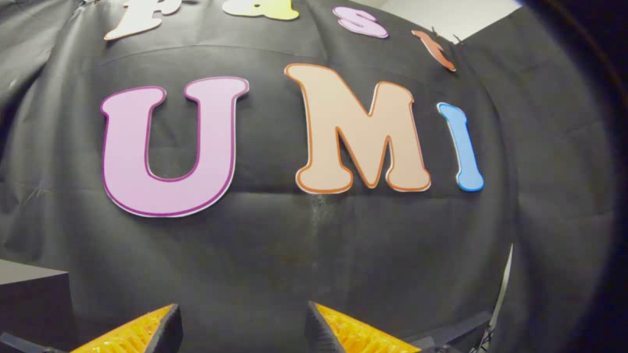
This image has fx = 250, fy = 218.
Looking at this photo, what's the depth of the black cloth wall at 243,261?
The camera is 38.6 cm from the black cloth wall at 243,261.
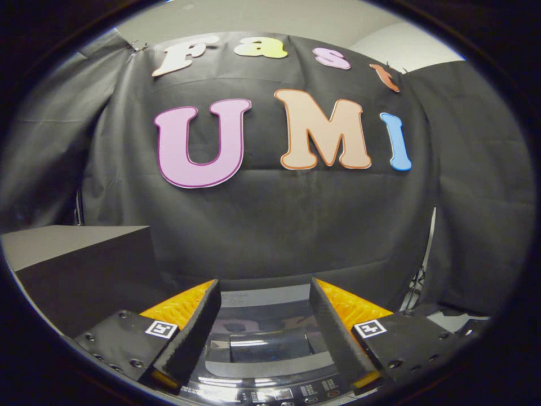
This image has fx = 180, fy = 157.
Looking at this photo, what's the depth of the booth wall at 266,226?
The camera is 51.8 cm from the booth wall at 266,226.
